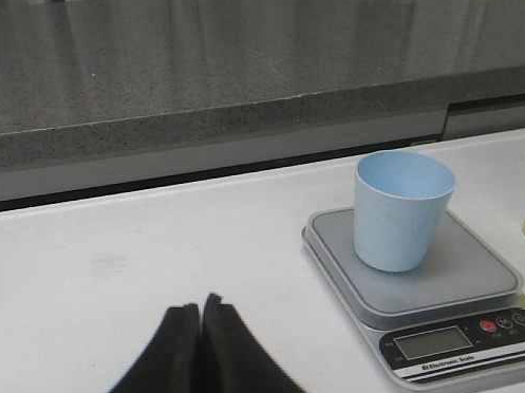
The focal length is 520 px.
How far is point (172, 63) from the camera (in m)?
0.724
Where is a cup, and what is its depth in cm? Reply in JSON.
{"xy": [404, 187], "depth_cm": 45.2}
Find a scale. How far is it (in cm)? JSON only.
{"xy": [450, 321], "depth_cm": 41.7}
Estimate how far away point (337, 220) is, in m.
0.508
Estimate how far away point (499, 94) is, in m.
0.682
